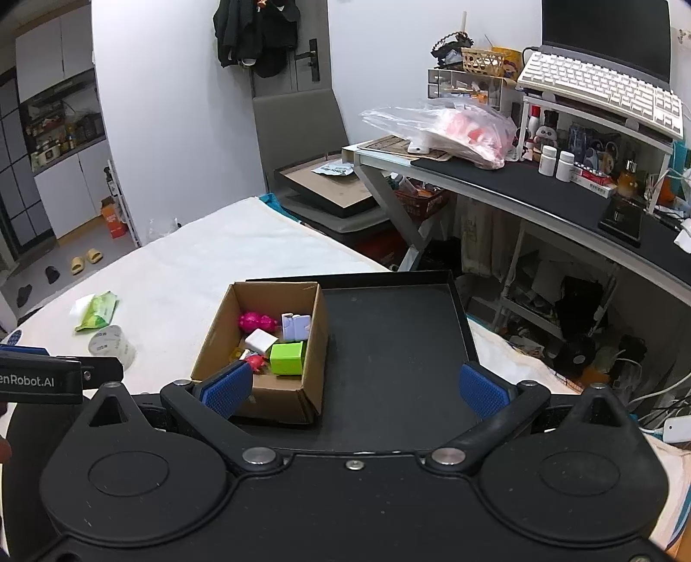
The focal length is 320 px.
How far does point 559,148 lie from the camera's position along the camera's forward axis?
0.58 meters

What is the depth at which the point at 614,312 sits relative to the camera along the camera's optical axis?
2.233 ft

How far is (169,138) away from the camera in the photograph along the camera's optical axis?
4.704ft

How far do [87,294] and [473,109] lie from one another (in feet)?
3.54

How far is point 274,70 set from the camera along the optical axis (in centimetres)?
132.6

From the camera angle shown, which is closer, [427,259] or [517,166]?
[517,166]

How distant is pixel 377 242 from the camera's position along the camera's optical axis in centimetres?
100.6

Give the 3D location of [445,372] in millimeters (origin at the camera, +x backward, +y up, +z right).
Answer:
(-468, -134, 139)

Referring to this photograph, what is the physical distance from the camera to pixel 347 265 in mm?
692

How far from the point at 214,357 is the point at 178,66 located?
5.573 feet

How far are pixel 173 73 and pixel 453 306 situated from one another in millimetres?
1789

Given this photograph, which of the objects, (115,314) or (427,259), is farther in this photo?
(427,259)

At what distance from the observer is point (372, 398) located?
1.454ft

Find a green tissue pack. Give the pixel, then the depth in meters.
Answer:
(97, 315), 0.556 meters

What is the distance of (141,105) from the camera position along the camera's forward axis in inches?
48.22

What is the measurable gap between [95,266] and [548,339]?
2.45m

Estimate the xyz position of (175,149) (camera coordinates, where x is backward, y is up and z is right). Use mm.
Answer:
(-1490, 759, -1007)

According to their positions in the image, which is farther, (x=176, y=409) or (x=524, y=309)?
(x=524, y=309)

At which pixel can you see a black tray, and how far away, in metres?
(388, 337), 0.531 metres

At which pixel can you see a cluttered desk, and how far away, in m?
(561, 194), 0.449 m

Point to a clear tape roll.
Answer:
[111, 343]

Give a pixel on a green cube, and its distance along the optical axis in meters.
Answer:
[286,357], 0.445 meters

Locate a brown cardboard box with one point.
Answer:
(215,328)
